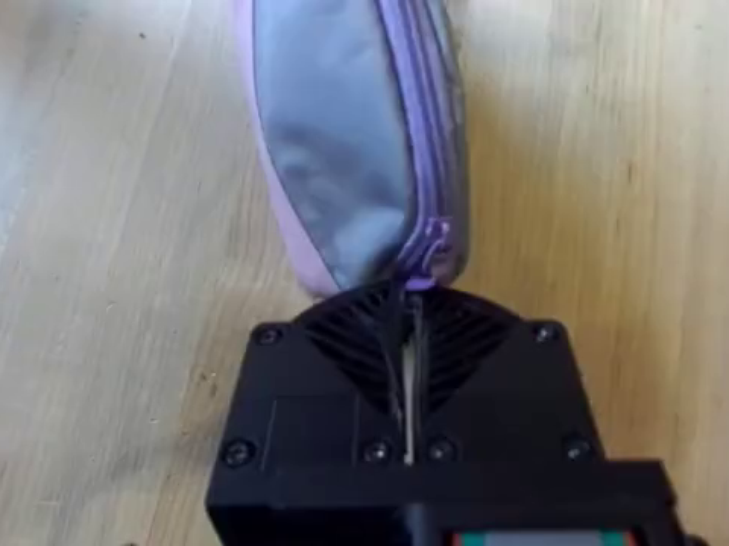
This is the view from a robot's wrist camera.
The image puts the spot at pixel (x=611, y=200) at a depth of 28.0 cm.
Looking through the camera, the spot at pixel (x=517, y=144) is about 28.2 cm away.
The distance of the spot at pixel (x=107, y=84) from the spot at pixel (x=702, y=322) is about 31.6 cm.
